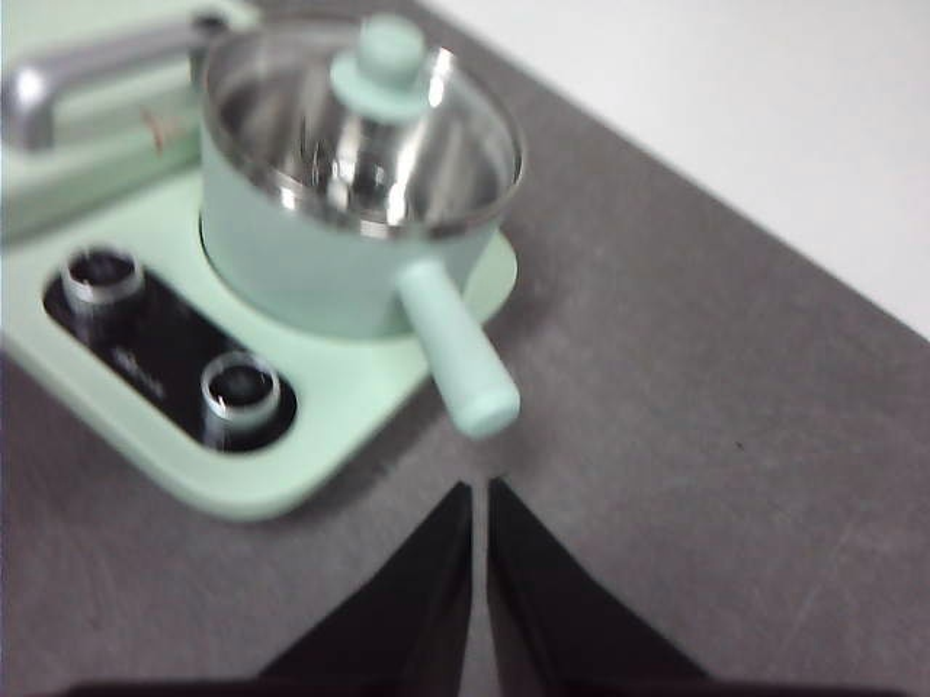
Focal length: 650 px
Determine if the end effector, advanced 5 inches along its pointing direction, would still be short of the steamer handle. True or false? true
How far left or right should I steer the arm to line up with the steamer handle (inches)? left by 0.3 inches
